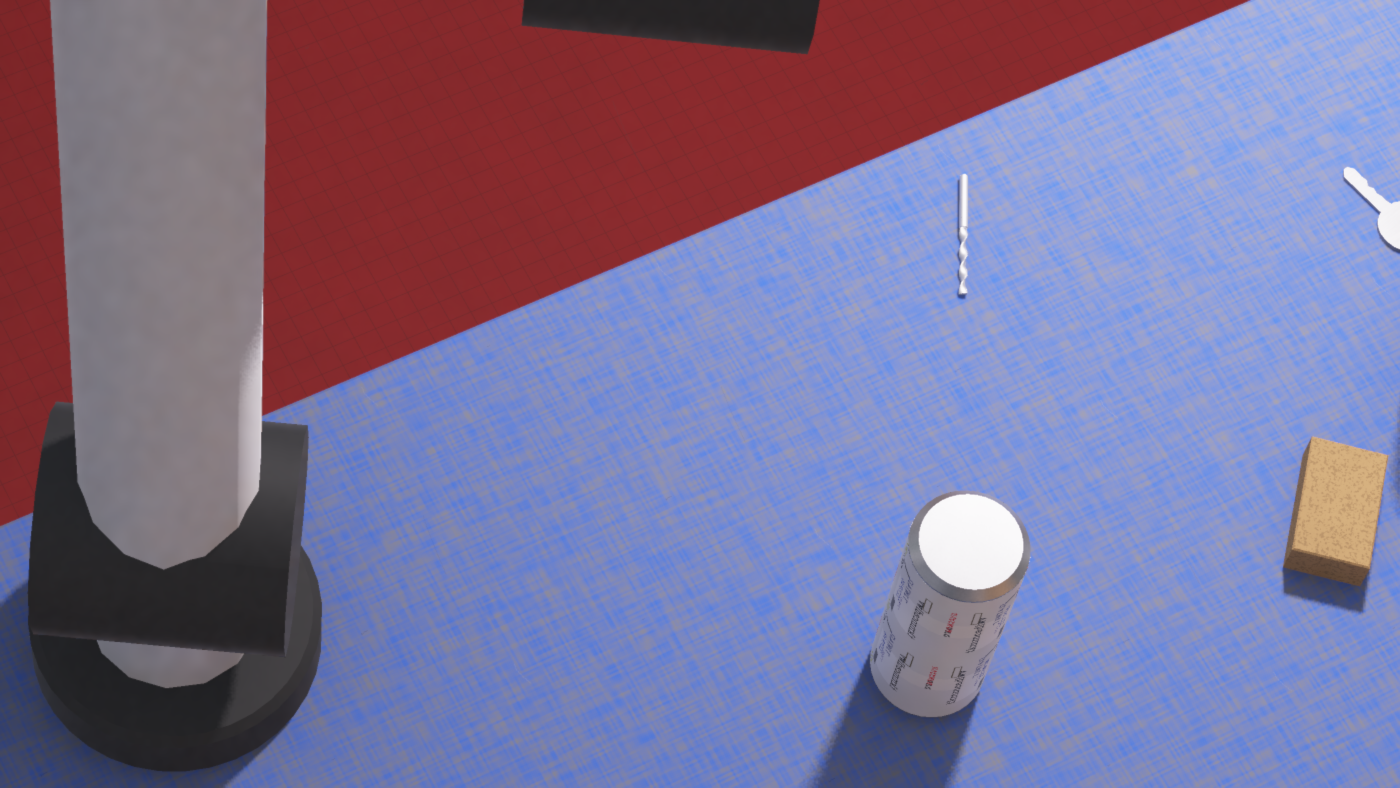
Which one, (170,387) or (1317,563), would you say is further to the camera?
(1317,563)

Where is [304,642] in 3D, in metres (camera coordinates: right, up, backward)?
(-0.175, -0.110, -1.756)

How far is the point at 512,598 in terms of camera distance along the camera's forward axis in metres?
1.814

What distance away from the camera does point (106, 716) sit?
173.1 cm

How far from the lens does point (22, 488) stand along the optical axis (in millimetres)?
2614

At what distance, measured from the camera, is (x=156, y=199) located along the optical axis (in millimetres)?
1427

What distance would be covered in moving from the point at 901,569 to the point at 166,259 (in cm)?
40.5

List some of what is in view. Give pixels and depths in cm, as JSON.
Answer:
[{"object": "can", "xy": [949, 603], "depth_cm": 169.5}]

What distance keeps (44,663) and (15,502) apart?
0.884 metres

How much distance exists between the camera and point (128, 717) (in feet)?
5.682

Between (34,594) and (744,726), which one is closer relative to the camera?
(34,594)

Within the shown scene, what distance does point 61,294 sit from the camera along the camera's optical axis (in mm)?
2684

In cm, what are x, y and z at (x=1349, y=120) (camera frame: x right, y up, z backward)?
(32.4, 13.6, -197.9)

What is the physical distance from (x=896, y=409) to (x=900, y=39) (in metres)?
1.001

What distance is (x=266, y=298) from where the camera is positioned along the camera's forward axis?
8.849 ft

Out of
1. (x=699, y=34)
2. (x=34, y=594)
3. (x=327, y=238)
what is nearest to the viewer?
(x=699, y=34)

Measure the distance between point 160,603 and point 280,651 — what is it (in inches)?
2.33

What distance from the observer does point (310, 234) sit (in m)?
2.724
